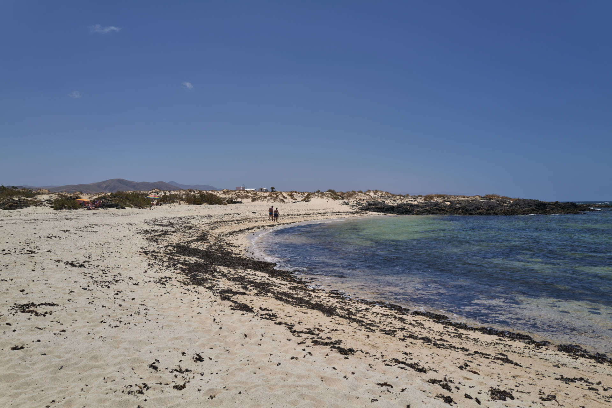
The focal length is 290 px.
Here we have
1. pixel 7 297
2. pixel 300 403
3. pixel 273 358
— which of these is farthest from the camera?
pixel 7 297

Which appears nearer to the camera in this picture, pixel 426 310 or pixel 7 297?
pixel 7 297

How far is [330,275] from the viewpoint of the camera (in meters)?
12.9

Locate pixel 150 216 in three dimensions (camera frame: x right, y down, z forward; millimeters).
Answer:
(-13494, 1052, 25328)

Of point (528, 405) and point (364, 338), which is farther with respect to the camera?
point (364, 338)

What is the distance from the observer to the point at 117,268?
955 centimetres

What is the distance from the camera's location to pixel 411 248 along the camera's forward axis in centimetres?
1931

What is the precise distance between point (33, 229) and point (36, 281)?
9.59 metres

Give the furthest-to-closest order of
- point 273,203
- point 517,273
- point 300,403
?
point 273,203, point 517,273, point 300,403

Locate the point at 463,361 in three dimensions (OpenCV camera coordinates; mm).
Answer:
(3059, 3043, 5648)

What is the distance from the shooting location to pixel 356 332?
6715 millimetres

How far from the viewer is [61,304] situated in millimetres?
6336

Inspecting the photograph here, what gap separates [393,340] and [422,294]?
471cm

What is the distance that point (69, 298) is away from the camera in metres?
6.69

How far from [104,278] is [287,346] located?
6177 mm

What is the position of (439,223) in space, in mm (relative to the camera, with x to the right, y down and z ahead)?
(15975, 2323, 34844)

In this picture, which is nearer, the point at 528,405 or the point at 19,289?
the point at 528,405

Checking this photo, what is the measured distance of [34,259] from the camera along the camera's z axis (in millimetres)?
9281

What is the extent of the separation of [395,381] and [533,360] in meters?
3.57

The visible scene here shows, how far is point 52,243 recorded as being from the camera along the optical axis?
11.7 metres

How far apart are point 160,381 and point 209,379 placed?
69 cm

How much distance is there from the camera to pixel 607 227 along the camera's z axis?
97.1 ft

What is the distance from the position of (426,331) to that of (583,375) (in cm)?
285
